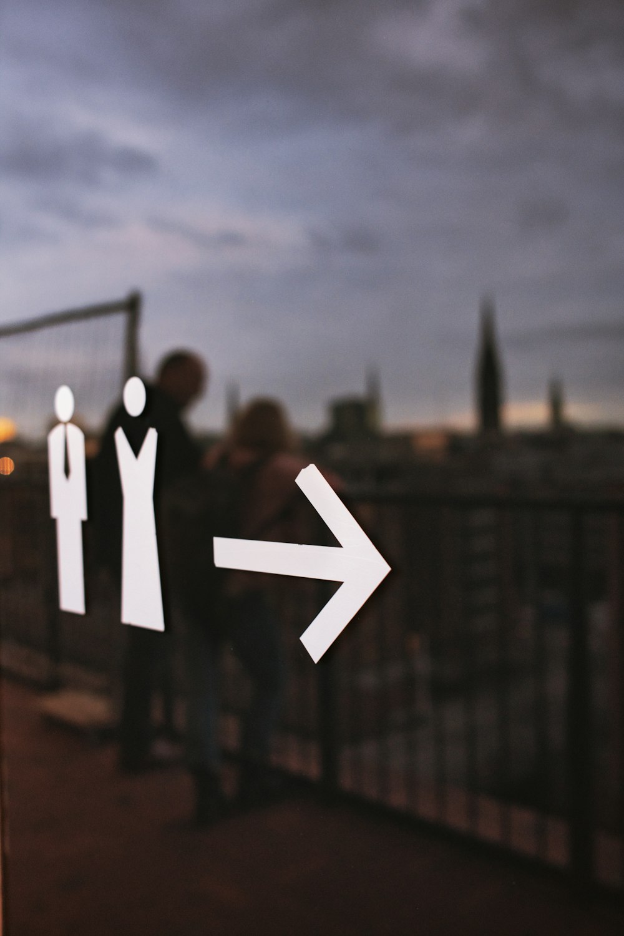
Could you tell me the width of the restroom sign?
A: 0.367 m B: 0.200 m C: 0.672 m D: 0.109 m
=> B
